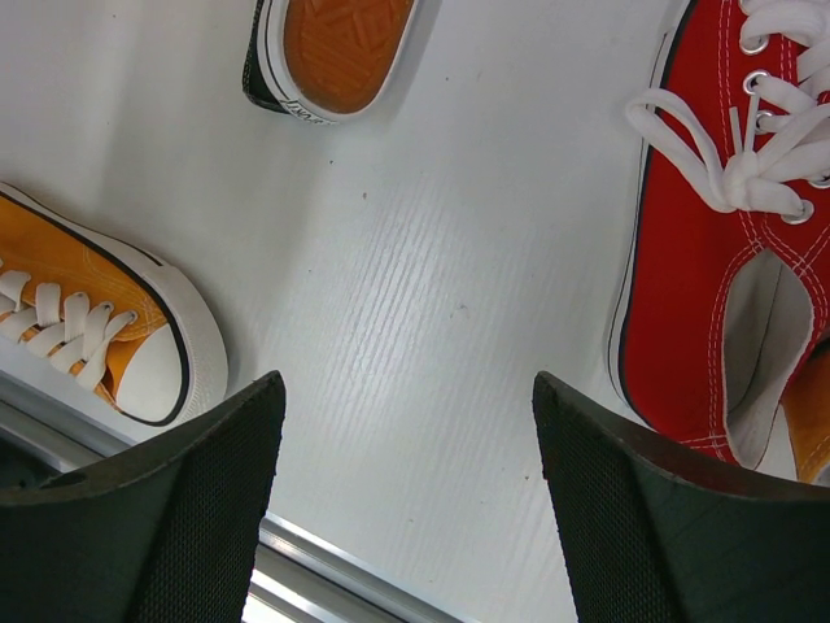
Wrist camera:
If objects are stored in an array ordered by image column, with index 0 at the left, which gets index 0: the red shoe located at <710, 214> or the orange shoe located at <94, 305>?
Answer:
The orange shoe
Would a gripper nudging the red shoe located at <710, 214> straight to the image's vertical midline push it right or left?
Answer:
Left
